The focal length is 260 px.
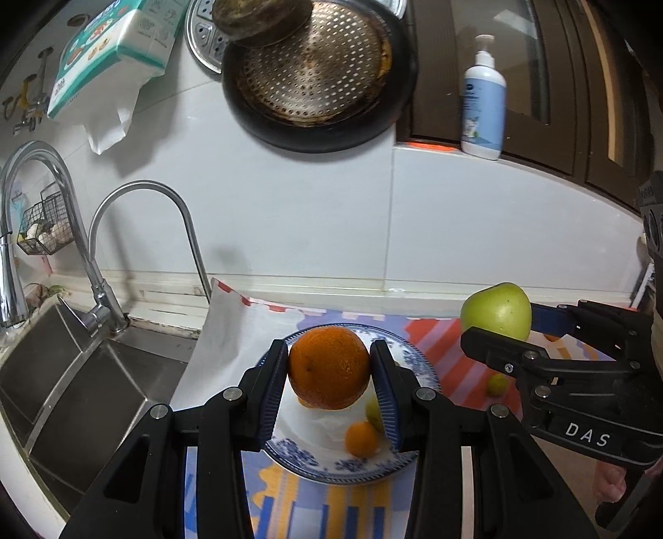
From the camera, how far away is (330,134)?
241 millimetres

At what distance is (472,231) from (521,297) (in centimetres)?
21.9

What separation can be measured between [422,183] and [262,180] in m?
0.203

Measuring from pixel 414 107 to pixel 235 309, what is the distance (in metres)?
0.382

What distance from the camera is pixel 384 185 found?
0.291 metres

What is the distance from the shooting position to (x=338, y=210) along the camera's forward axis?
0.316m

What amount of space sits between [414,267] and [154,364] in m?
0.425

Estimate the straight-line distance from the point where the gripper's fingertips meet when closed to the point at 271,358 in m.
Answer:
0.037

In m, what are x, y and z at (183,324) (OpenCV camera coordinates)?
(-0.244, 0.072, 0.377)

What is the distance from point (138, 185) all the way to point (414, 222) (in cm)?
32.4

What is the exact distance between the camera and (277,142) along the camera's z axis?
10.24 inches

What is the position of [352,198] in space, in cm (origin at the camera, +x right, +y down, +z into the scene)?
(3.0, -10.4, 30.5)

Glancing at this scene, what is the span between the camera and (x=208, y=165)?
0.296 m

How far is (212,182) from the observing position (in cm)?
30.9

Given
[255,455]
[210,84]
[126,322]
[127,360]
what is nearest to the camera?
[255,455]

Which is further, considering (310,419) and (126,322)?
(126,322)

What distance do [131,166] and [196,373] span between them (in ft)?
1.144

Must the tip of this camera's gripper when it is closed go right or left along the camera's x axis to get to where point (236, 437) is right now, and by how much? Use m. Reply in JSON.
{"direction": "left", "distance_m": 0.028}

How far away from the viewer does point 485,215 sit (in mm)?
291

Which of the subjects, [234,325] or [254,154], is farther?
[234,325]

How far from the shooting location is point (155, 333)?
0.374m

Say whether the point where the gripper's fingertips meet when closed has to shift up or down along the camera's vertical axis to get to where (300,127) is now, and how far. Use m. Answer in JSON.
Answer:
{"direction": "up", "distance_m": 0.199}

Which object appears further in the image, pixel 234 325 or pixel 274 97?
pixel 234 325

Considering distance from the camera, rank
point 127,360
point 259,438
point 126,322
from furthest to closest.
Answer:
point 126,322 > point 127,360 > point 259,438

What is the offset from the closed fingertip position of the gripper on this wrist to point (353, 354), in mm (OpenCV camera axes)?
(11, -2, -19)

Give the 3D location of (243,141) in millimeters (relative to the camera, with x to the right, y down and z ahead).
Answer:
(-108, -178, 276)

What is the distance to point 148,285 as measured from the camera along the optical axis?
416mm
